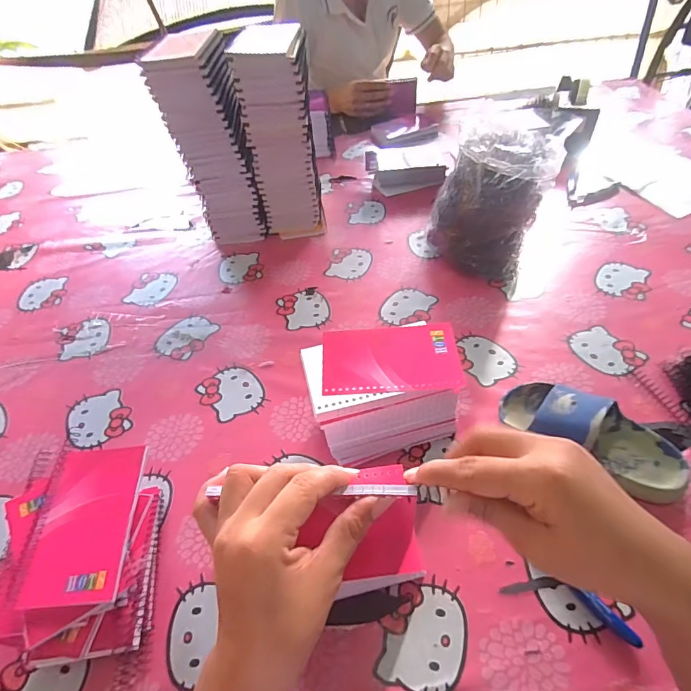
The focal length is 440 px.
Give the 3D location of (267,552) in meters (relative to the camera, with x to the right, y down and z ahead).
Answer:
(-0.039, 0.104, 0.220)

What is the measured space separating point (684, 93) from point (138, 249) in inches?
88.04

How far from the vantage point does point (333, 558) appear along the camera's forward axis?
0.242 m

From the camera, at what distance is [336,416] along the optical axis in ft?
1.289

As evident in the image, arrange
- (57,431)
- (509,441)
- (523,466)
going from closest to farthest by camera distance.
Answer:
(523,466)
(509,441)
(57,431)

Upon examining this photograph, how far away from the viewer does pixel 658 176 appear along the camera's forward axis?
82.2 cm

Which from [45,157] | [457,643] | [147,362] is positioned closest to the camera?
[457,643]

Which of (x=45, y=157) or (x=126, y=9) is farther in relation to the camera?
(x=126, y=9)

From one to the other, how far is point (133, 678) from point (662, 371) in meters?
0.621

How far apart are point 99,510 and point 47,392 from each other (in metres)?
0.270

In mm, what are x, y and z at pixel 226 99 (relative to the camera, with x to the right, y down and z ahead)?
(-164, -340, 601)

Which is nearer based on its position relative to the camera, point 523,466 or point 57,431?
point 523,466

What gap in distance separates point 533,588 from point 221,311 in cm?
51.7

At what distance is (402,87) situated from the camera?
3.448 ft

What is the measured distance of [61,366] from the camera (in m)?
0.601

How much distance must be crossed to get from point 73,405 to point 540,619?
56.3 cm

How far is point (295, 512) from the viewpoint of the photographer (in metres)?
0.234

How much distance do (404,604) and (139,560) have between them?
0.236 meters

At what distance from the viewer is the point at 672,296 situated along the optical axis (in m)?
0.612

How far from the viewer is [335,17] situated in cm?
112.4

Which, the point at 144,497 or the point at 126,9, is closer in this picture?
the point at 144,497

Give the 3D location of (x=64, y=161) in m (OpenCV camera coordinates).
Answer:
(-0.691, -0.454, 1.075)

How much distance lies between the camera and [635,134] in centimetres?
95.3
